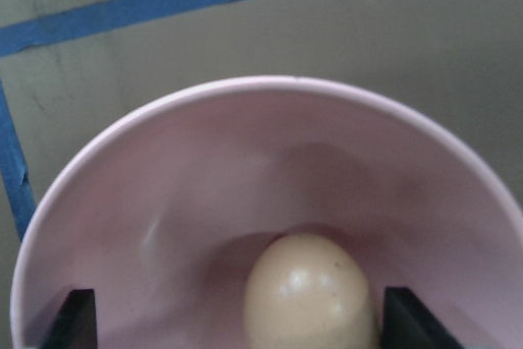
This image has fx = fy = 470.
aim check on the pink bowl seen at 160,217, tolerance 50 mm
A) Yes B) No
A)
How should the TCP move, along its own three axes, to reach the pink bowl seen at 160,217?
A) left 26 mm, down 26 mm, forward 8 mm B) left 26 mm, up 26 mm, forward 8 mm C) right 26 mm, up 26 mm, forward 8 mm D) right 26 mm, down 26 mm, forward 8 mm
B)
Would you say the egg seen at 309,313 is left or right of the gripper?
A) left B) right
B)
